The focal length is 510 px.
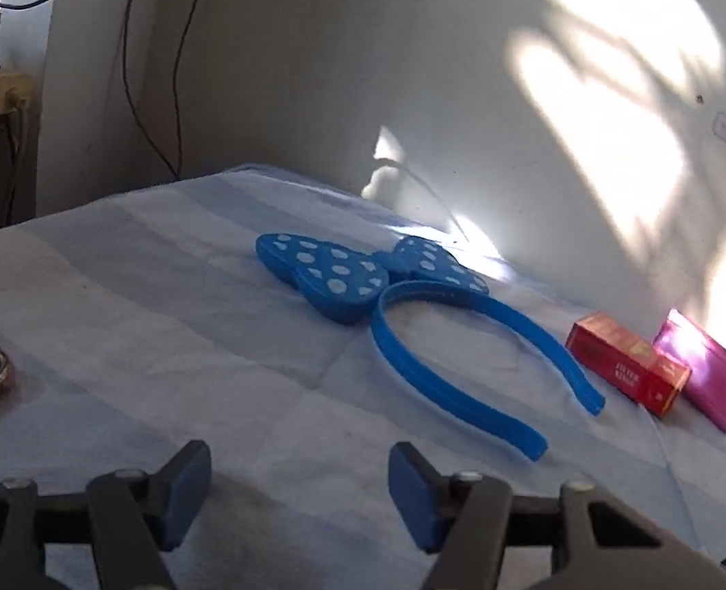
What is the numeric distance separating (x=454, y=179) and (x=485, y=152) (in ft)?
0.129

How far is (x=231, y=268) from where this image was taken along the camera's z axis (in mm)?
278

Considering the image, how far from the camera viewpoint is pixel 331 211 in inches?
16.55

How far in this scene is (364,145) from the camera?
1.546ft

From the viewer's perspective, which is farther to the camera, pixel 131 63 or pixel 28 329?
pixel 131 63

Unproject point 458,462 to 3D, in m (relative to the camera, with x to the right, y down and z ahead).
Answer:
(0.040, 0.067, 0.198)

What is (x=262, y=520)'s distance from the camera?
0.145 meters

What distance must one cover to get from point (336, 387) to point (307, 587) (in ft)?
0.323

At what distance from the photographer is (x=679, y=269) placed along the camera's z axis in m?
0.422

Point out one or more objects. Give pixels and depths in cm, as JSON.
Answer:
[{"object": "wall", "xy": [311, 64], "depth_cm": 45.2}, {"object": "red cigarette pack", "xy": [630, 366], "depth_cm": 29.8}, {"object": "blue polka-dot bow headband", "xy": [380, 304], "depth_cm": 26.3}, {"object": "shiny magenta pouch", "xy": [712, 369], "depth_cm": 32.9}, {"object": "blue-striped bedsheet", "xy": [147, 304], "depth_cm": 22.3}]

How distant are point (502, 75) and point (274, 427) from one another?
1.208 feet

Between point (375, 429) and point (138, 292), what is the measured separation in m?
0.129

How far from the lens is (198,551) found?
0.127m

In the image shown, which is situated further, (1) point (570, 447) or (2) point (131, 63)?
(2) point (131, 63)

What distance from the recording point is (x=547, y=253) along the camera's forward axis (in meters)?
0.459

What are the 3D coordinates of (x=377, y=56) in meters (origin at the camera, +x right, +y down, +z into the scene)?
(0.018, -0.218, 0.434)

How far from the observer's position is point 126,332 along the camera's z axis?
201mm

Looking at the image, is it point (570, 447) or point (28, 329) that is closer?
point (28, 329)
